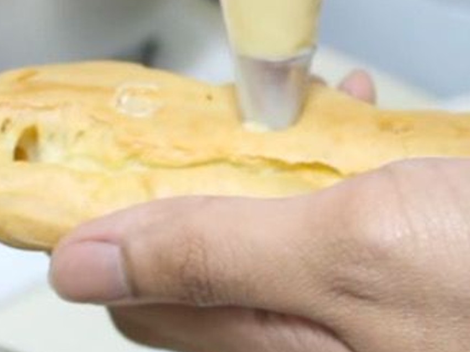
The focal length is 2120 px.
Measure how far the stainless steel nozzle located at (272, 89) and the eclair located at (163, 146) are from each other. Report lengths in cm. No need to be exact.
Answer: 3 cm
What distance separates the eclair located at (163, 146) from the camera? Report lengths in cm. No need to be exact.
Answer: 46 cm
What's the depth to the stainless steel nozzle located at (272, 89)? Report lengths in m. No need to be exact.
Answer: 0.47 m
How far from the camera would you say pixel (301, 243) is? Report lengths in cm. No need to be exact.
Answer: 43 cm
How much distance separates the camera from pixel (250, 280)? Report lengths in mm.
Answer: 439 mm
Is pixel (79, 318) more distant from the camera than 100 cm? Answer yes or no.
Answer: no
